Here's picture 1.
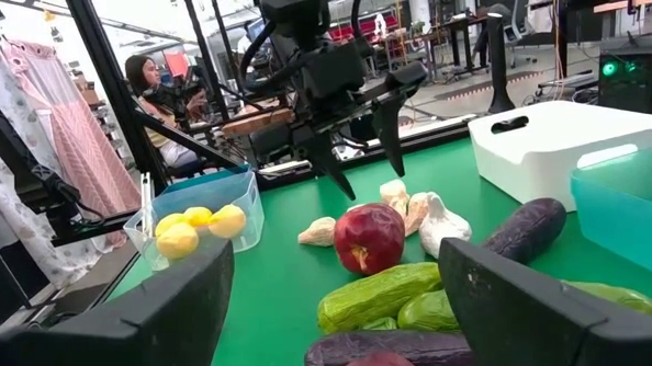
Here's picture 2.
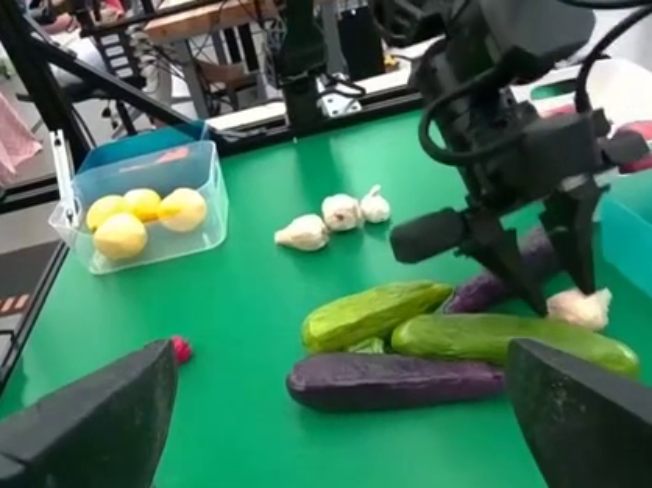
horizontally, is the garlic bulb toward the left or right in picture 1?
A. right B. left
A. right
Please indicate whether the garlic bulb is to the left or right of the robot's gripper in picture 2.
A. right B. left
A. right
